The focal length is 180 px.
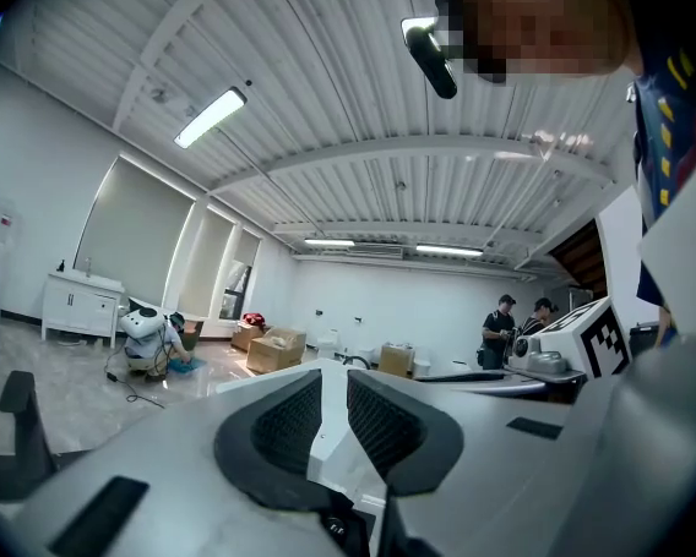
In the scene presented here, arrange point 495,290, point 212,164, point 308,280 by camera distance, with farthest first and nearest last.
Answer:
point 308,280, point 495,290, point 212,164

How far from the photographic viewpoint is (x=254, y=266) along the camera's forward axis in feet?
14.07

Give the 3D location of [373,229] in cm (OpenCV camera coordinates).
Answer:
(47.9, -92.8, 343.1)

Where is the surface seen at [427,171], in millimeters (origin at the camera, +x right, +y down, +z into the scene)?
(992, -1317, 2038)

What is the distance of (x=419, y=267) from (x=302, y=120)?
3721 mm

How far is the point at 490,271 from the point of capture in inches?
144.10

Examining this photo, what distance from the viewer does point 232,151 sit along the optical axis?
6.496 ft

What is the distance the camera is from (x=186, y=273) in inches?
105.25

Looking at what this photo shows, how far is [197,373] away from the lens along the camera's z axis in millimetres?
1771

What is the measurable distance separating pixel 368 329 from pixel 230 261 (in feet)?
11.75

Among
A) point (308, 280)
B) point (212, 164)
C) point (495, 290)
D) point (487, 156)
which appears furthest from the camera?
point (308, 280)

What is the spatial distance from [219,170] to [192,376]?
121.91 inches

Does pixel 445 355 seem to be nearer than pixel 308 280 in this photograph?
Yes

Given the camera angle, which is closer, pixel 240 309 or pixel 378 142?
pixel 378 142

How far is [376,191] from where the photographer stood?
102.61 inches

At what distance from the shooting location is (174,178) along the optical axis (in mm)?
2107

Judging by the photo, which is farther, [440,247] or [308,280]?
[308,280]

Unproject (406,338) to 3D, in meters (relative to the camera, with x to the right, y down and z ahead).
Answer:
(1.377, 1.404, 4.149)

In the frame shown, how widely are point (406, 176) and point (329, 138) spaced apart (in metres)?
1.07

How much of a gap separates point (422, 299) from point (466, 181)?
2849 millimetres

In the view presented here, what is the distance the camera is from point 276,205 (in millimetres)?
3407

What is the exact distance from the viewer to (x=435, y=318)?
405.8 centimetres

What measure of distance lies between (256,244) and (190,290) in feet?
6.56
